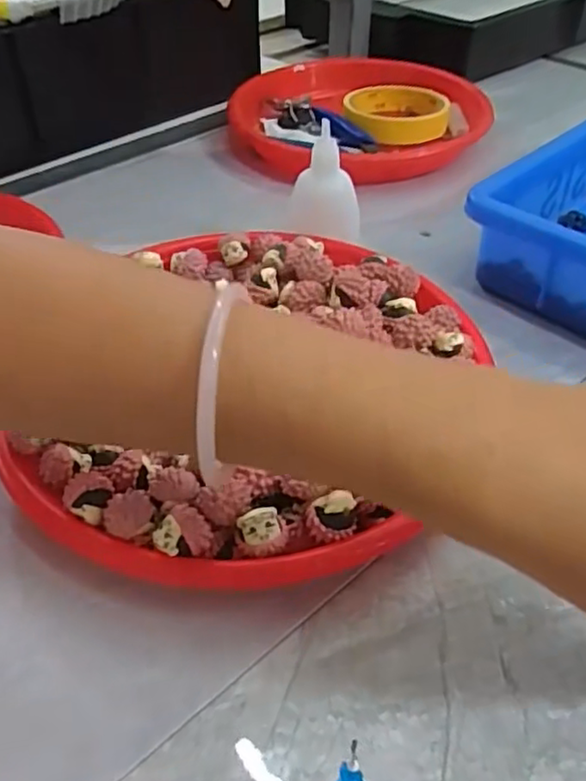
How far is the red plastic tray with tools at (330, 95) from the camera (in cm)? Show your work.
Opposite edges: (226, 121), (493, 121)
Actual size ~ 23.3 cm
Size in pixels = 493 - 226 = 267 px
Focal length ~ 660 px
Depth = focal length * actual size / size in pixels = 660 * 23.3 / 267 = 57.6 cm
